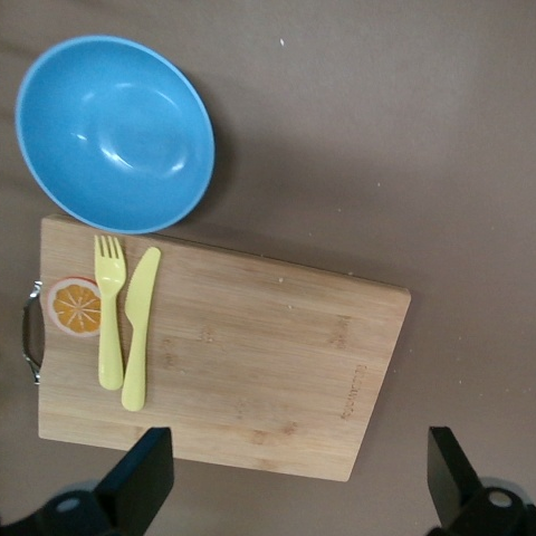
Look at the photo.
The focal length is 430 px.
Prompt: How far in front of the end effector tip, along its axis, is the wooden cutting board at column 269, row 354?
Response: 251 mm.

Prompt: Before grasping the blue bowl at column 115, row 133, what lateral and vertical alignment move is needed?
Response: Left 157 mm, up 155 mm.

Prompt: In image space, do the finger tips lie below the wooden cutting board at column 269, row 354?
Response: Yes.

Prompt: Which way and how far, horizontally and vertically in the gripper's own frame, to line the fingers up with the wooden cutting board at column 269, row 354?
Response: Left 47 mm, down 39 mm.

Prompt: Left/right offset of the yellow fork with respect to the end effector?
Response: Left 179 mm.

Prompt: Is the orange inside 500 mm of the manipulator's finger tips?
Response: Yes.

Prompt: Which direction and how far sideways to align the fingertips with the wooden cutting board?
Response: Left 47 mm.

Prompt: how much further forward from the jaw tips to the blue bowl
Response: 186 mm.

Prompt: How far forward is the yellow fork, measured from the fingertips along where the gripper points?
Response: 213 mm.

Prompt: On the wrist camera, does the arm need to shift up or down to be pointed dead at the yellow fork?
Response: Up.

